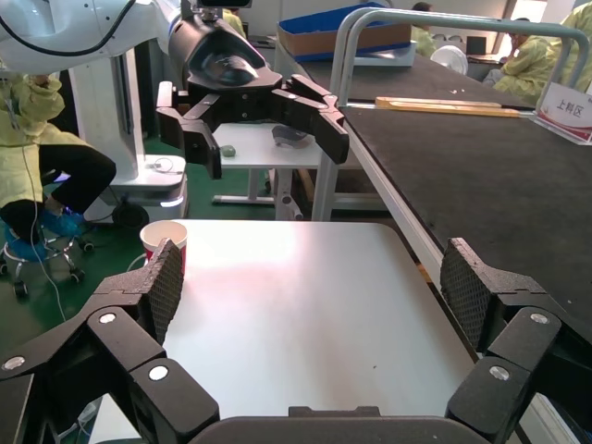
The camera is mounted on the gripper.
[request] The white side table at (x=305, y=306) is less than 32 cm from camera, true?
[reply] no
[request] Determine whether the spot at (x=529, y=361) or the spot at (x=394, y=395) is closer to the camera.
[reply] the spot at (x=529, y=361)
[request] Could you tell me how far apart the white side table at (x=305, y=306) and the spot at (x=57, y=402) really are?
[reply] 68.5 cm
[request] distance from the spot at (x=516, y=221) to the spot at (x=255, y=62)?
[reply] 49.9 cm
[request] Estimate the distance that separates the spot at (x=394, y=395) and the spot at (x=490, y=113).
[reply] 93.6 cm
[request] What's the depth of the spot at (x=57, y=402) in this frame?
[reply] 9.0 cm
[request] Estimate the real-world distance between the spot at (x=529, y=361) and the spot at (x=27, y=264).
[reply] 240.0 cm
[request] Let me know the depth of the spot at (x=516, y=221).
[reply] 64.2 cm
